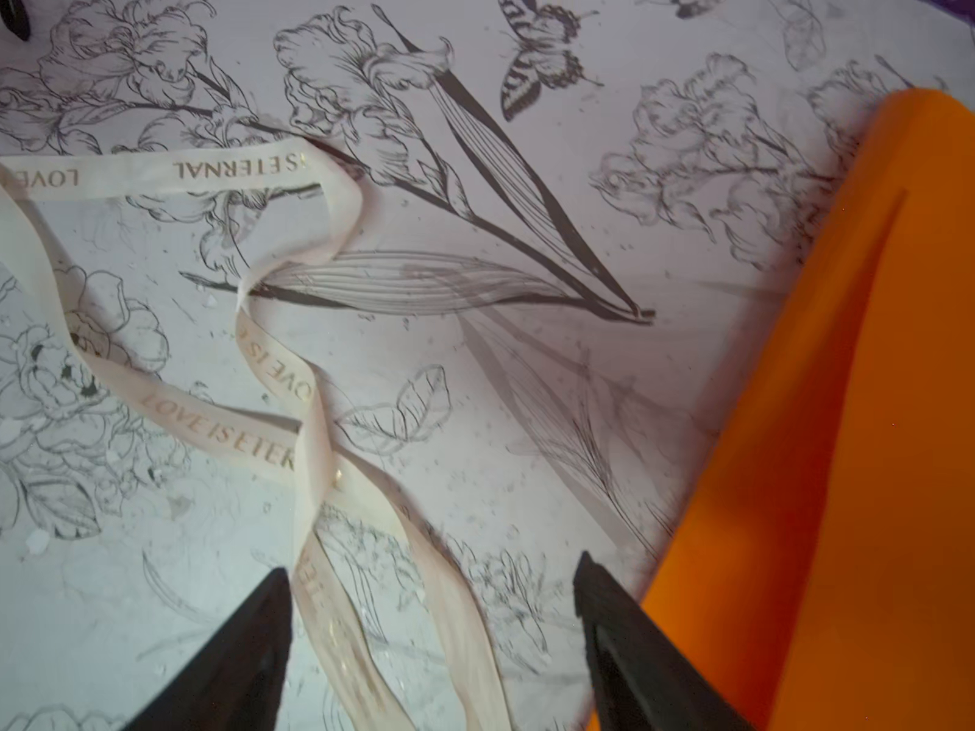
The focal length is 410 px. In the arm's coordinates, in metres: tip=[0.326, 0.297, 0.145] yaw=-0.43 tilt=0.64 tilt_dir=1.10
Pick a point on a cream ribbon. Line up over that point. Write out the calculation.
Cream ribbon: pixel (288, 458)
Going straight down, the gripper lands at: (423, 498)
Offset right in the image ≈ -0.072 m
Offset up in the image ≈ 0.021 m
Image right, in the arm's axes = (cos(yaw), sin(yaw)) = (cos(-0.43), sin(-0.43)) = (0.909, -0.417)
Image up, in the arm's axes = (-sin(yaw), cos(yaw)) = (0.417, 0.909)
Move = offset right × image right + offset up × image up = -0.072 × (0.909, -0.417) + 0.021 × (0.417, 0.909) = (-0.057, 0.049) m
Goal = tip + move = (0.326, 0.297) + (-0.057, 0.049) = (0.269, 0.346) m
Length of the move = √((-0.057)² + 0.049²) = 0.075 m
Already lined up (within 0.02 m)? 0.075 ≥ 0.02, so no
